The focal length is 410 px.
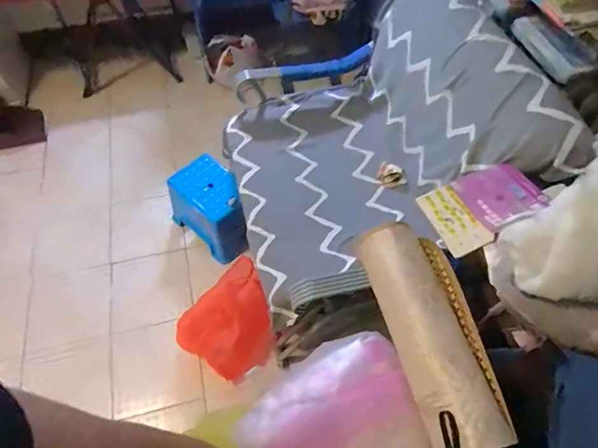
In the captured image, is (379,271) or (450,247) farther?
(450,247)

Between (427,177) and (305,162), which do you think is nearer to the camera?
(427,177)

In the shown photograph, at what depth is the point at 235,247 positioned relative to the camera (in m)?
1.514

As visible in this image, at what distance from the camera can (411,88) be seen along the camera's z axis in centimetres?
126.7

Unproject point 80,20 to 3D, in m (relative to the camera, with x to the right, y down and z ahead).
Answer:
(-1.015, -0.947, 1.902)

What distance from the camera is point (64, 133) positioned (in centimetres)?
210.0

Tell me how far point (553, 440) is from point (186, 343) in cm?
108.7

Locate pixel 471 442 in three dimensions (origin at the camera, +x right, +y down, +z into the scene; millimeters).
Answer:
(223, 284, 531)

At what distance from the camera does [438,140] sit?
116.3 centimetres

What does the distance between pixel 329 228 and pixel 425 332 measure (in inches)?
25.47

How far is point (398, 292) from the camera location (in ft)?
2.251

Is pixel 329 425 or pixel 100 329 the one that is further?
pixel 100 329

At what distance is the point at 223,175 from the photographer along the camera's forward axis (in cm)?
150.0

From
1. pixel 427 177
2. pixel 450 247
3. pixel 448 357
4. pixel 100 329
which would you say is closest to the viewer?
pixel 448 357

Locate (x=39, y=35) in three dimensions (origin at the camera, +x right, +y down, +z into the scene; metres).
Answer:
(-1.269, -0.918, 2.000)

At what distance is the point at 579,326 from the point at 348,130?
3.360 ft

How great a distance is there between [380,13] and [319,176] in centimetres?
56.9

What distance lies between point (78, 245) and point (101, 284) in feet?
0.699

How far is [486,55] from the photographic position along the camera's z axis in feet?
3.298

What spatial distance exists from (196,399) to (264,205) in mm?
659

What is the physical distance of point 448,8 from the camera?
1.104 metres

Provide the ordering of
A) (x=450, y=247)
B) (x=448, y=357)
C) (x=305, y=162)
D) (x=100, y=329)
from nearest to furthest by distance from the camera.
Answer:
(x=448, y=357) → (x=450, y=247) → (x=305, y=162) → (x=100, y=329)

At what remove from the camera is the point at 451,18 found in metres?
1.102
